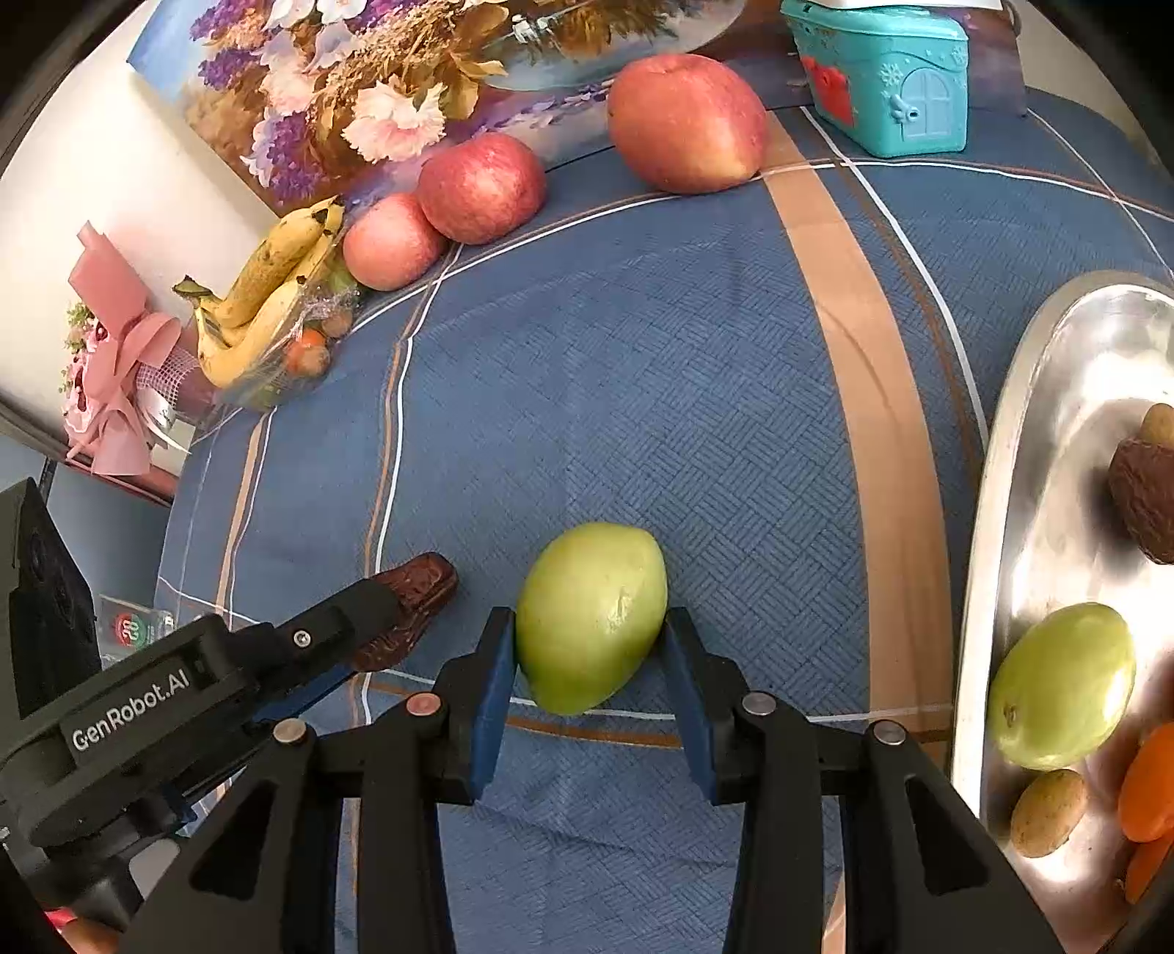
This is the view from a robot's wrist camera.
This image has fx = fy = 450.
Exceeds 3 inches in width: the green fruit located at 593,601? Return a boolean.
false
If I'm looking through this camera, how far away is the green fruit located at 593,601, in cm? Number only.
10.3
